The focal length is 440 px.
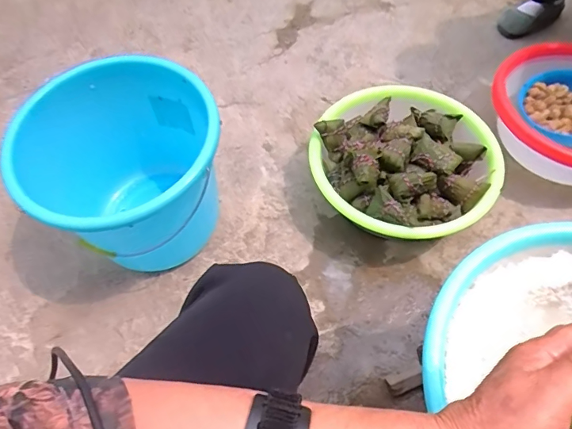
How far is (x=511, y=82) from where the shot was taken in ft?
3.226

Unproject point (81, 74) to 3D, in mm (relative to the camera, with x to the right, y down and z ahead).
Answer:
(-359, -245, 771)

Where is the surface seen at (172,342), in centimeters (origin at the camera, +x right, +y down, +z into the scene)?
(-8.7, 9.7, 33.6)

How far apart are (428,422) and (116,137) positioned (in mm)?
833

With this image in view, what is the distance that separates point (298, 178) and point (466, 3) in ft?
2.485

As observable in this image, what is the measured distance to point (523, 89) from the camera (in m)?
0.990

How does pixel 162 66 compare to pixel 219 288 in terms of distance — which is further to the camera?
pixel 162 66

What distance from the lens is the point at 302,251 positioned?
918 millimetres

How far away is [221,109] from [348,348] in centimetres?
65.5

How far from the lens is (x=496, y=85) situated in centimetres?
98.1

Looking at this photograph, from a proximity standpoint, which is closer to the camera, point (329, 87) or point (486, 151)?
point (486, 151)

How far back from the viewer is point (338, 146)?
0.898 m

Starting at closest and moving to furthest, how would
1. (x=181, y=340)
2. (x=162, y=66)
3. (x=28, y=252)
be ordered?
(x=181, y=340) < (x=162, y=66) < (x=28, y=252)

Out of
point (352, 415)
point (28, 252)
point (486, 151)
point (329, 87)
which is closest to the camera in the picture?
point (352, 415)

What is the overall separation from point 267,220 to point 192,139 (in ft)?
0.762

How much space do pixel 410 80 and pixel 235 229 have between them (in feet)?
1.954

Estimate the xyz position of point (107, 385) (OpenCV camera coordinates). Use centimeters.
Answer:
(-10.8, 10.3, 26.7)

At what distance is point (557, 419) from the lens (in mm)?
244

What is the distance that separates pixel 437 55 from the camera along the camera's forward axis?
1158 millimetres

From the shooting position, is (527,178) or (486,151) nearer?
(486,151)

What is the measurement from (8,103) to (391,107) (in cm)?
110.3

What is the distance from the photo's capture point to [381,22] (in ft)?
4.026

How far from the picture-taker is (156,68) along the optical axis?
2.489 ft
